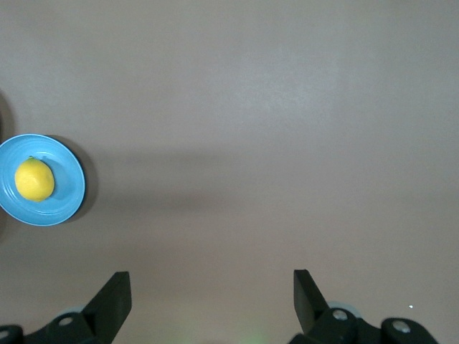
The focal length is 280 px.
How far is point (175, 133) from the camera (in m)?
0.58
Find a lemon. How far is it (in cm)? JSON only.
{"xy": [34, 180], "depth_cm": 53.3}
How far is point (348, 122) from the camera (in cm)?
57.4
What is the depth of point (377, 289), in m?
0.65
